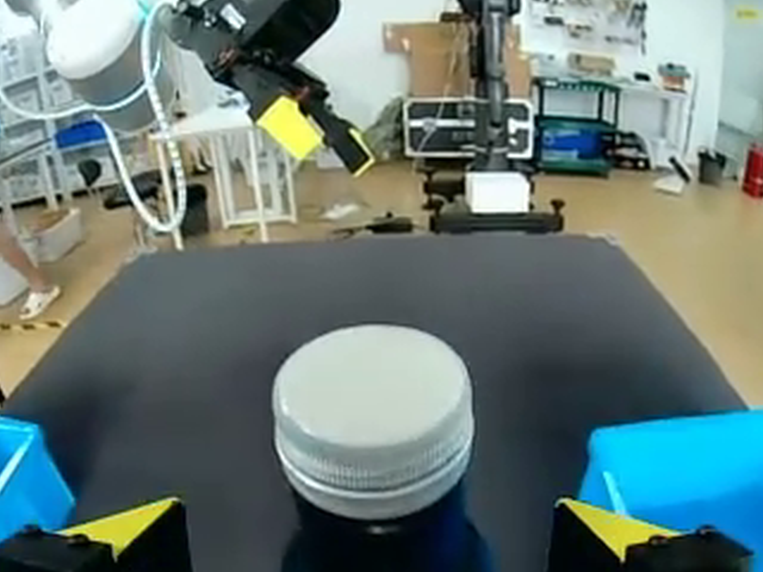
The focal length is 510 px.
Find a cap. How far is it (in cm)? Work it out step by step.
Location: (375, 396)
Edges: (275, 423), (473, 423)
Apparent span = 473 − 275 = 198 px
Physical span ≈ 3.8 cm
Depth = focal length × physical span ÷ apparent span = 510 × 3.8 ÷ 198 = 9.8 cm
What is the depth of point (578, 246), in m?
0.625
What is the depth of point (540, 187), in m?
3.289
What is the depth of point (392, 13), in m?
3.426
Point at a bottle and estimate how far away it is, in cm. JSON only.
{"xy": [385, 563], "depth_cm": 10.3}
